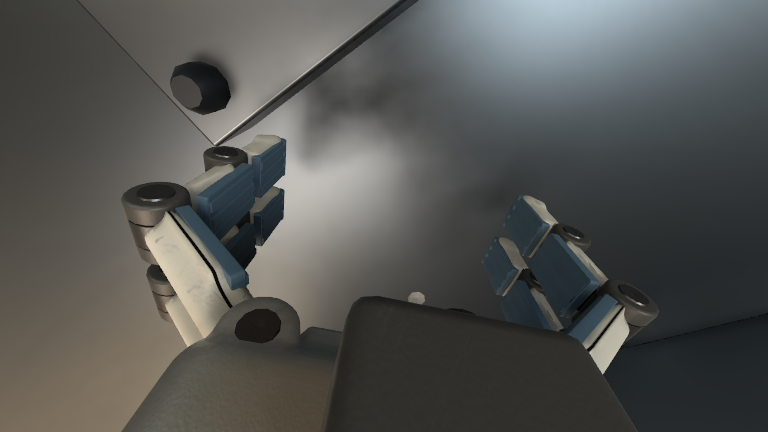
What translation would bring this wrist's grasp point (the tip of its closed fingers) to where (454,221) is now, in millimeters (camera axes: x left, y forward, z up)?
(-45, 47, -9)

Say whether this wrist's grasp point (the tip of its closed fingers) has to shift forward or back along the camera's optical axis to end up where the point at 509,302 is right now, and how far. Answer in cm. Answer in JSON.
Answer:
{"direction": "back", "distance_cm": 2.0}

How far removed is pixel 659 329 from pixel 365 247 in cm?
27.9

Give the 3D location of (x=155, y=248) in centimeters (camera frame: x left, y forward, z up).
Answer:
(5.8, 6.9, -0.8)

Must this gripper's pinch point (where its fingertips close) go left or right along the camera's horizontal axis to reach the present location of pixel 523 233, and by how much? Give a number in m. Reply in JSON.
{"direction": "right", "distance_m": 0.061}

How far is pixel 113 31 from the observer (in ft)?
0.357

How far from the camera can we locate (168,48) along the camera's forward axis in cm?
11.1

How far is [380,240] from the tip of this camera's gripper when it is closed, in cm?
6.4

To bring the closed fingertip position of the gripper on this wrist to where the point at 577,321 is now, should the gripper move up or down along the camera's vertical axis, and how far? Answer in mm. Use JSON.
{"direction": "down", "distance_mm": 35}

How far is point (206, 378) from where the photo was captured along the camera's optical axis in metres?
0.040

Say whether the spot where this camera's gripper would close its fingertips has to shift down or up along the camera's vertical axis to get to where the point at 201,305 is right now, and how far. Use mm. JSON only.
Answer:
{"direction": "down", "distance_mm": 24}

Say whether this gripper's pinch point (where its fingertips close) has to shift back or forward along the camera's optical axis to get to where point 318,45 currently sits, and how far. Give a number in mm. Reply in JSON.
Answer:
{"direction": "back", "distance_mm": 41}

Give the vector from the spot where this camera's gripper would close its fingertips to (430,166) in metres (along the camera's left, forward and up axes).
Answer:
(-0.024, 0.025, 0.027)

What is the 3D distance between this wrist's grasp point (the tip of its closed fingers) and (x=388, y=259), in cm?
8.0

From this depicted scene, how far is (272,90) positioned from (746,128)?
256mm

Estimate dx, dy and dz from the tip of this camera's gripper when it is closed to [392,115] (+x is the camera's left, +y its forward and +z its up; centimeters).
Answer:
(0.1, 1.0, 5.4)

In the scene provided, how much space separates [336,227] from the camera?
0.670 ft

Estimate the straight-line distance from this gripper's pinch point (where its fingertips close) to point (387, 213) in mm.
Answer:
46

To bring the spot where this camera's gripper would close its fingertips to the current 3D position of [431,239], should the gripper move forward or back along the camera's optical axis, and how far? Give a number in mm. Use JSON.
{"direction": "forward", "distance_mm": 56}

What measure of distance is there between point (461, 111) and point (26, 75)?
0.828 ft
